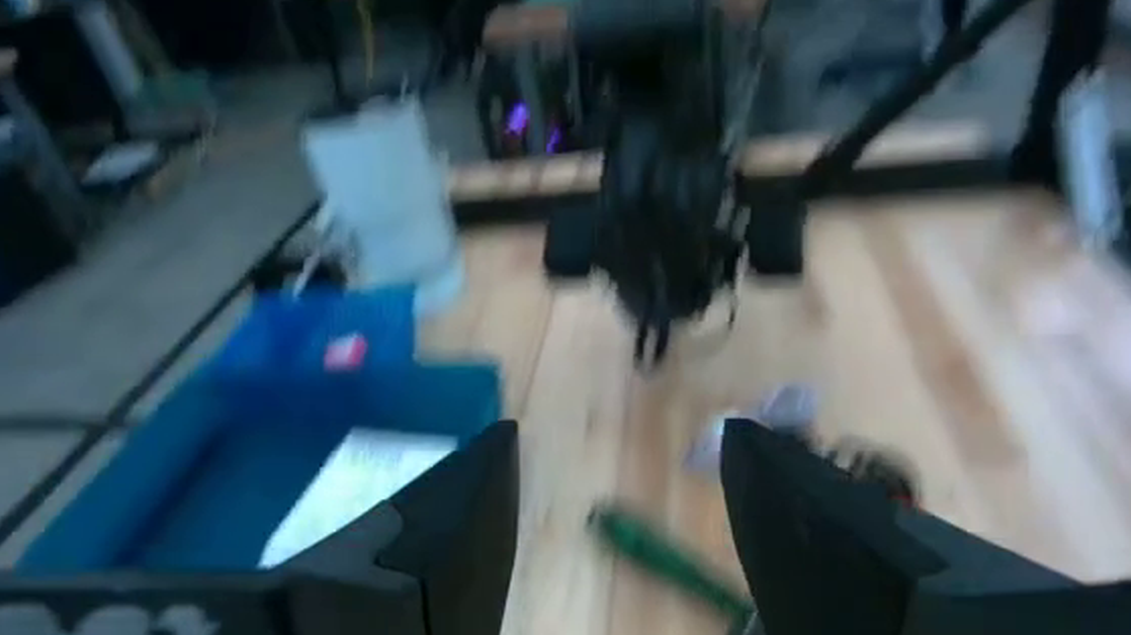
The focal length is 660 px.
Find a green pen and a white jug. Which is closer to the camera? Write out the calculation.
Green pen: pixel (674, 561), depth ≈ 36.7 cm
White jug: pixel (381, 178), depth ≈ 56.5 cm
Comparison: 36.7 < 56.5
Answer: green pen
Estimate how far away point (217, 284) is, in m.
2.627
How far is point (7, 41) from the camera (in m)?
3.225
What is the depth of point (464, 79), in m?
4.490
